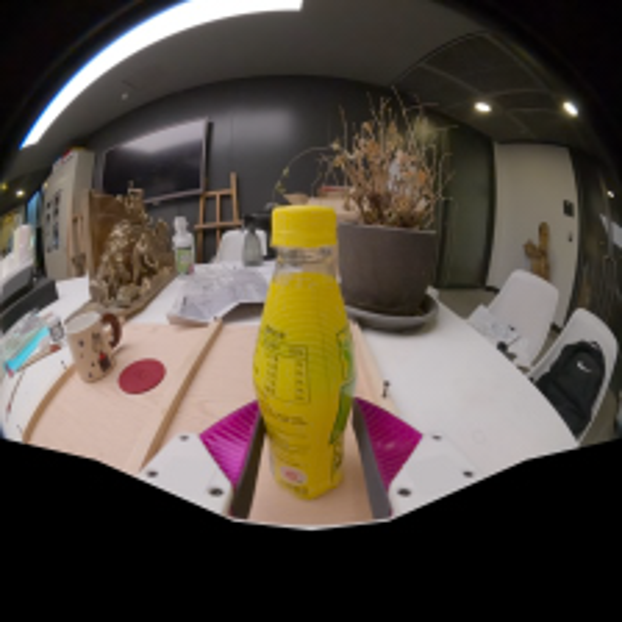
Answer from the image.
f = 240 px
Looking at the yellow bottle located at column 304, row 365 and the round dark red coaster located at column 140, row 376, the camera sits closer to the yellow bottle.
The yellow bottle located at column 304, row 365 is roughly 4.8 cm across.
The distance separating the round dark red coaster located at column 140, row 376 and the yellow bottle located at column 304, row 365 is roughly 33.8 cm.
